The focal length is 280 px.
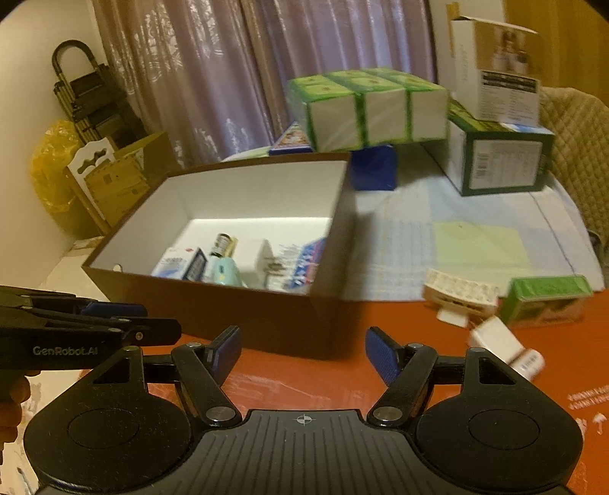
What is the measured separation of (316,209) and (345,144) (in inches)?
4.61

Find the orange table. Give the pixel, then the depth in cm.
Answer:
[305,377], 28.3 cm

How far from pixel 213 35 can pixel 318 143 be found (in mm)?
1338

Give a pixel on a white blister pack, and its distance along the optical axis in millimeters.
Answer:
(460, 295), 265 millimeters

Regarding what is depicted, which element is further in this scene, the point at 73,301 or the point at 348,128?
the point at 348,128

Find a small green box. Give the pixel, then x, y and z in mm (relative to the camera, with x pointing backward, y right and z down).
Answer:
(546, 299), at (-216, 253, 37)

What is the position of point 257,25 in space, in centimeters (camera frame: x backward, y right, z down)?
(-98.5, -22.0, -113.2)

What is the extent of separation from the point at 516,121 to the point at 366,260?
1.230 ft

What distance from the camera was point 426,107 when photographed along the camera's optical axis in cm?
38.5

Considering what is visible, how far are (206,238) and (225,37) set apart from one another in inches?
52.57

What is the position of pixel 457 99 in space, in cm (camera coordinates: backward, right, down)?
(-44.5, 31.1, -33.3)

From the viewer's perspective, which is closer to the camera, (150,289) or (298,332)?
(298,332)

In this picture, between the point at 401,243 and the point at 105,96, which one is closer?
the point at 401,243

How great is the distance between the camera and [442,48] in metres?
0.833

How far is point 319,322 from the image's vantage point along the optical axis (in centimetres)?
24.2

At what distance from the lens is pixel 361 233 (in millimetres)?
420

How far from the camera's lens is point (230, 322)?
0.920ft

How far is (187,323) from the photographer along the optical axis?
31.7 cm

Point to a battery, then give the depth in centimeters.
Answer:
(224, 245), 43.5 centimeters

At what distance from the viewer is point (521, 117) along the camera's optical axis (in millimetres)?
334

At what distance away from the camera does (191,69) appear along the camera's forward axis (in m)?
1.255

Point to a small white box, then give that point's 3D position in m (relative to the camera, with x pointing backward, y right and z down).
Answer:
(492, 339), at (-0.235, 0.190, 0.076)
